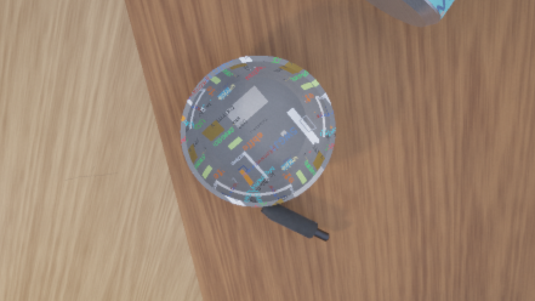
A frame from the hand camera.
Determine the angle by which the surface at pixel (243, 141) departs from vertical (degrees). 90 degrees.
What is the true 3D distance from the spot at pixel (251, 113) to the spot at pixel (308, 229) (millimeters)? 78mm.
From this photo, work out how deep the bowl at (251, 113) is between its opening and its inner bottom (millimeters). 16mm.
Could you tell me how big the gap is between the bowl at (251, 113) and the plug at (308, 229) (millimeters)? 10mm.
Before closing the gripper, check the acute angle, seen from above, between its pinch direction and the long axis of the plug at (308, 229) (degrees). 28 degrees.
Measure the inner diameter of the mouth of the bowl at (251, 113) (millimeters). 76mm.
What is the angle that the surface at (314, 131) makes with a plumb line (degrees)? 42 degrees.
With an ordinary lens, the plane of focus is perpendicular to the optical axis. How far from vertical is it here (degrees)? 72 degrees.
